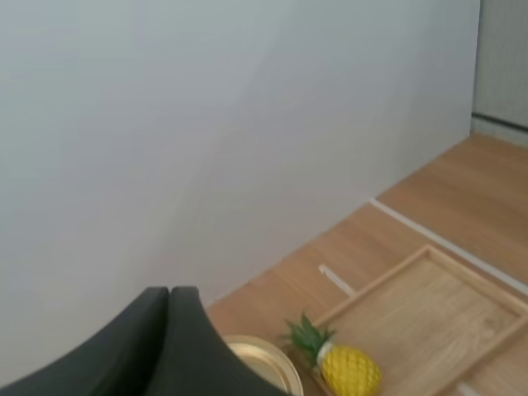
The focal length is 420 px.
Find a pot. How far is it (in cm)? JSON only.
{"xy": [277, 361], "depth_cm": 48.7}
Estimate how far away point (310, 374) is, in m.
0.517
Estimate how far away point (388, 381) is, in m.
0.494
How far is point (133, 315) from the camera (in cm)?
10.3
